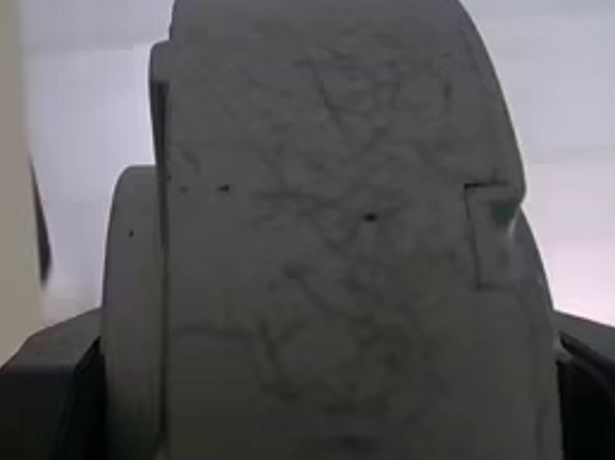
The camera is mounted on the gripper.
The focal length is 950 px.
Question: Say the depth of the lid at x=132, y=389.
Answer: 76mm.

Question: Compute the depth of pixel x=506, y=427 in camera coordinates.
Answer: 69mm.

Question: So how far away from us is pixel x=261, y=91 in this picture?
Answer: 84mm.

